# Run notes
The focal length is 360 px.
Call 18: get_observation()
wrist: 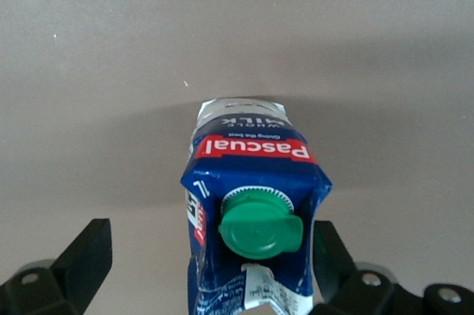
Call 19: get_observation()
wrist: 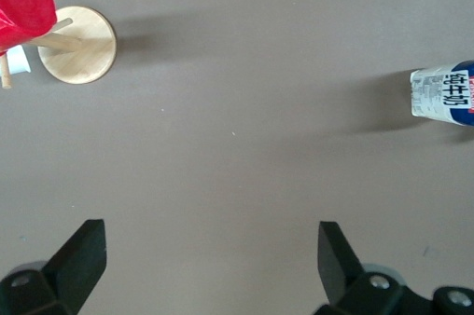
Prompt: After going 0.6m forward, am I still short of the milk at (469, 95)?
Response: no

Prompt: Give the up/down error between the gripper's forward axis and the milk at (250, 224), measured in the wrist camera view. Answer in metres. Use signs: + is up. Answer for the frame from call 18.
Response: 0.013

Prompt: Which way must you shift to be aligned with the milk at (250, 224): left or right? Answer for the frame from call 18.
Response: right

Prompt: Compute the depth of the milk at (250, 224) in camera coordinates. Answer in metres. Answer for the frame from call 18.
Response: 0.152

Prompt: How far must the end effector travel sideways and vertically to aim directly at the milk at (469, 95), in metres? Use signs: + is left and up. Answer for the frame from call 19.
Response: -0.314, 0.050

